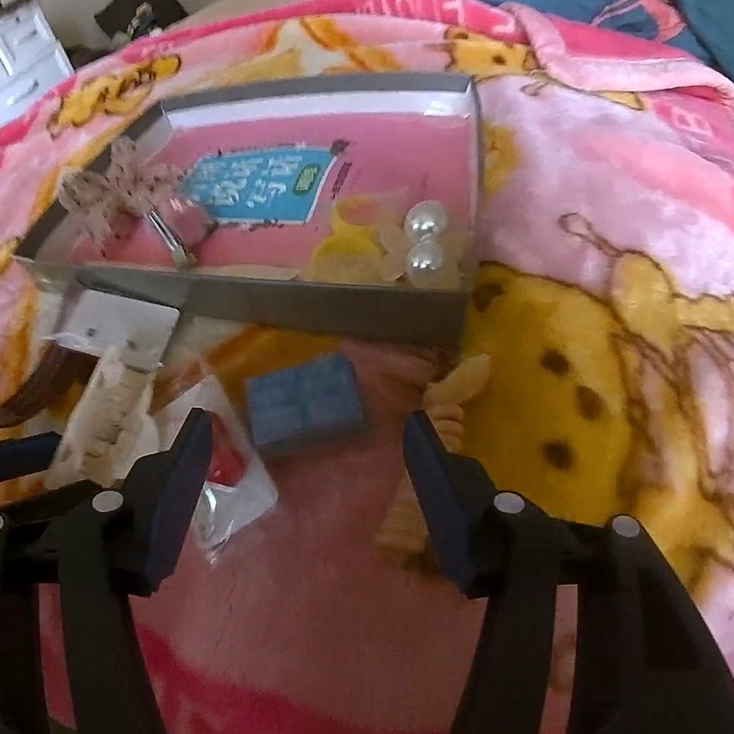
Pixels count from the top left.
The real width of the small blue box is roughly 4 centimetres.
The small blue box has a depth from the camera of 15 centimetres.
